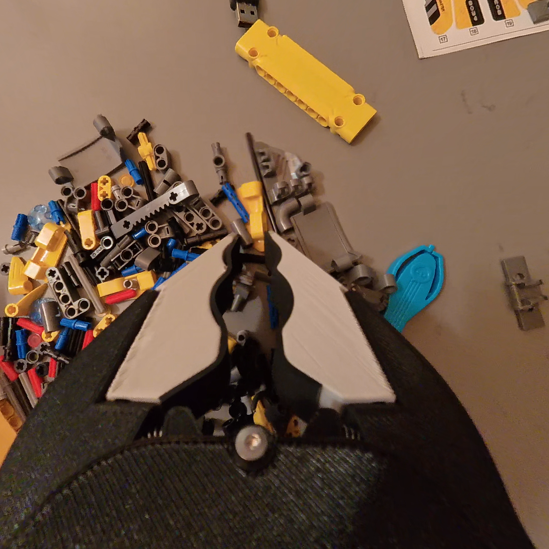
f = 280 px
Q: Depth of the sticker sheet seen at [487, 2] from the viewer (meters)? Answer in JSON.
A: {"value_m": 0.170}
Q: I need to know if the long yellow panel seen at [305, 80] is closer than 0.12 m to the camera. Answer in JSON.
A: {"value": false}
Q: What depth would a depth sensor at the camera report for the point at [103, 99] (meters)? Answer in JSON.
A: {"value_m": 0.162}
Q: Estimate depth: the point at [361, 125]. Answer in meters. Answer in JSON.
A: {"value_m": 0.157}
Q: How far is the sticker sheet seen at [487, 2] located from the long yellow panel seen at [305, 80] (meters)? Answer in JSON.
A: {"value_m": 0.120}
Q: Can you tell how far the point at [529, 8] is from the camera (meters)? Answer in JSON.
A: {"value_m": 0.169}
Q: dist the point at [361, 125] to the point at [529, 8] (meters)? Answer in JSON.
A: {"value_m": 0.124}
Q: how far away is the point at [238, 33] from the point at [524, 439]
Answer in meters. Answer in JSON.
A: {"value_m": 0.277}
